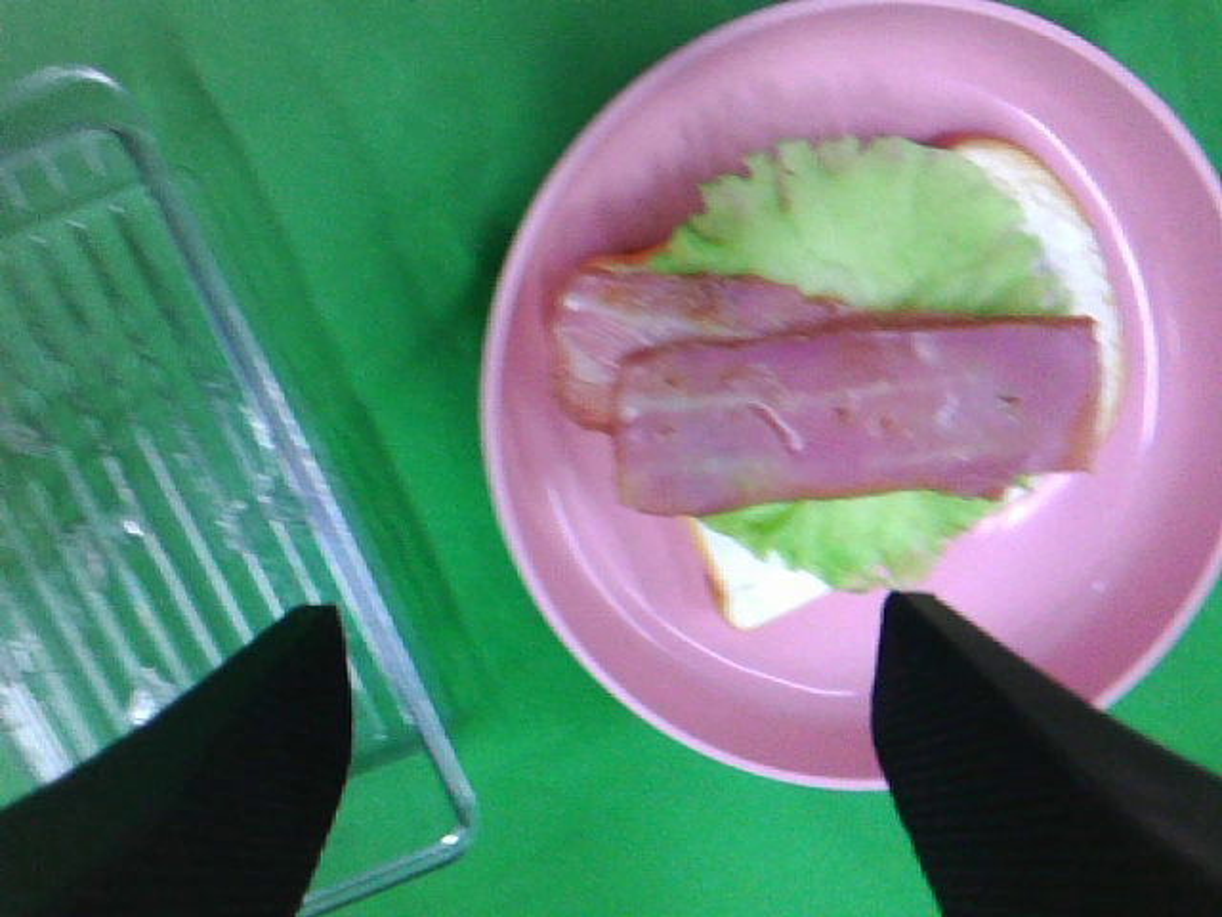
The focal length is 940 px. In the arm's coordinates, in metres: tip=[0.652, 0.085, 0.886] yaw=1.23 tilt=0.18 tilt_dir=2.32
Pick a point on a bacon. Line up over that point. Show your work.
Bacon: pixel (860, 411)
Going straight down, the gripper lands at: (556, 427)
Error right in the image ≈ 0.077 m
Error up in the image ≈ 0.008 m
Image right, in the arm's axes = (cos(yaw), sin(yaw)) = (cos(1.23), sin(1.23)) = (0.334, 0.942)
Image up, in the arm's axes = (-sin(yaw), cos(yaw)) = (-0.942, 0.334)
Move = error right · image right + error up · image up = 0.077 · (0.334, 0.942) + 0.008 · (-0.942, 0.334) = (0.018, 0.075) m
New position = tip + move = (0.652, 0.085) + (0.018, 0.075) = (0.670, 0.160) m
Length of the move = √(0.018² + 0.075²) = 0.077 m
Already lined up (within 0.02 m)? 0.077 ≥ 0.02, so no
